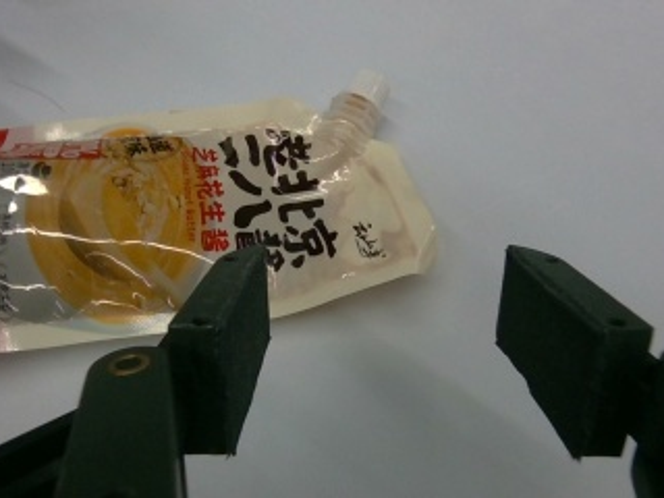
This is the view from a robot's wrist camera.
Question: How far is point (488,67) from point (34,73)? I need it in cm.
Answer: ~20.3 cm

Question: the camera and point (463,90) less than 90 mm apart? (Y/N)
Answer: N

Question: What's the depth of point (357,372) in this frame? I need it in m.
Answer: ~0.138 m

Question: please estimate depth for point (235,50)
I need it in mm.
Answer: ~208 mm

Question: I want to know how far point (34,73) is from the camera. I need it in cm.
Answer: ~19.1 cm

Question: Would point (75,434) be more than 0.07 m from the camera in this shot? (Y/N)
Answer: N

